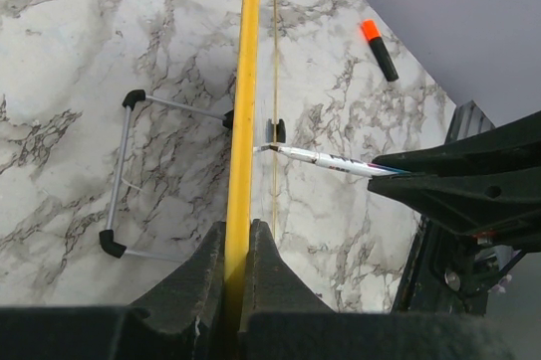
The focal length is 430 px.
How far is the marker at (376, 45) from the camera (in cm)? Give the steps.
Physical size ≈ 11.0 cm
Opposite edges: (365, 20), (393, 81)
Size in pixels = sqrt((393 - 365)^2 + (81 - 20)^2) = 67 px
Distance = focal length * physical size / size in pixels = 430 * 11.0 / 67 = 70.6 cm
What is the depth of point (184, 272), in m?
0.10
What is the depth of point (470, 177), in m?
0.27
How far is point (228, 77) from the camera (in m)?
0.48
